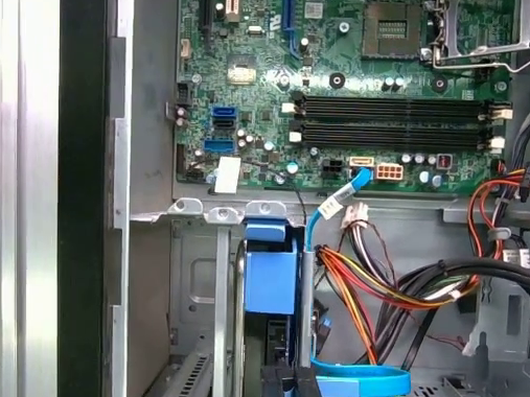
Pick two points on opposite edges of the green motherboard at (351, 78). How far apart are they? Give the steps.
True size ~ 24.7 cm
Endpoints: (177, 75), (510, 82)
Apparent size = sqrt((510 - 177)**2 + (82 - 75)**2) = 333 px
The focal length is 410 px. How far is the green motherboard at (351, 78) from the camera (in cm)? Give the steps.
Distance from the camera = focal length * true size / apparent size = 410 * 24.7 / 333 = 30.4 cm
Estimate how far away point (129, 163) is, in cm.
16.8
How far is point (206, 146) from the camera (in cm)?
31.4
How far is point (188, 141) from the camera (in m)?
0.317
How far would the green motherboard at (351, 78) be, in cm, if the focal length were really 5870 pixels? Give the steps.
Distance from the camera = focal length * true size / apparent size = 5870 * 24.7 / 333 = 435.4 cm
